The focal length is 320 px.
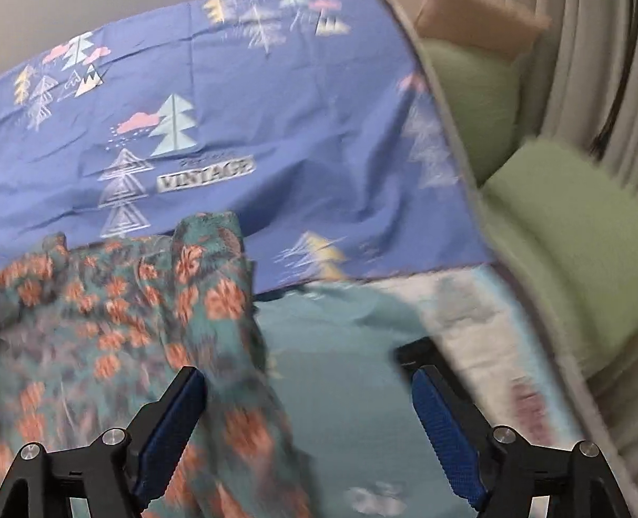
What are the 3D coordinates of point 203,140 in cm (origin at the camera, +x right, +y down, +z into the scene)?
(-21.0, -22.1, 54.3)

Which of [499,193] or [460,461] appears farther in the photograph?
[499,193]

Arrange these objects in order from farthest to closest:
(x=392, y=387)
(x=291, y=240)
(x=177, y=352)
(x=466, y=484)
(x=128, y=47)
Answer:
(x=128, y=47) → (x=291, y=240) → (x=392, y=387) → (x=177, y=352) → (x=466, y=484)

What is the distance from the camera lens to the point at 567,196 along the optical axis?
565 mm

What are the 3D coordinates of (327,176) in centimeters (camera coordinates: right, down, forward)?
(1.5, -14.0, 53.9)

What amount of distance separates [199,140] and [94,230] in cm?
24.6

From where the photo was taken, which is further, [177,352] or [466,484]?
[177,352]

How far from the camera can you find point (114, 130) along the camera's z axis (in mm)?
515

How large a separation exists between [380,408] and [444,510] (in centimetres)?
11.5

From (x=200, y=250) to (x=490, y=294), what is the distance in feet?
1.397

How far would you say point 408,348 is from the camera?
0.330m

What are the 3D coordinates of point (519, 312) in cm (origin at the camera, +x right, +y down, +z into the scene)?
(31.0, 7.5, 42.5)

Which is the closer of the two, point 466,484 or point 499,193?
point 466,484

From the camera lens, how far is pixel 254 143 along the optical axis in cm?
56.0

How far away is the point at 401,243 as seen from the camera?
1.676 ft

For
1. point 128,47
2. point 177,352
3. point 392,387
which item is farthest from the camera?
point 128,47

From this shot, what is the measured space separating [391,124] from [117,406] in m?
0.650

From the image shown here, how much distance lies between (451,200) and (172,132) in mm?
549

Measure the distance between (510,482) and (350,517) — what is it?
7.75 inches

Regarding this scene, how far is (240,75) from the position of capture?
0.594m

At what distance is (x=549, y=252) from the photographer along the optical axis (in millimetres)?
569

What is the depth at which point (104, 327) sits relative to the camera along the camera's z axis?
0.156 m

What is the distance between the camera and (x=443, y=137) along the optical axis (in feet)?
2.100
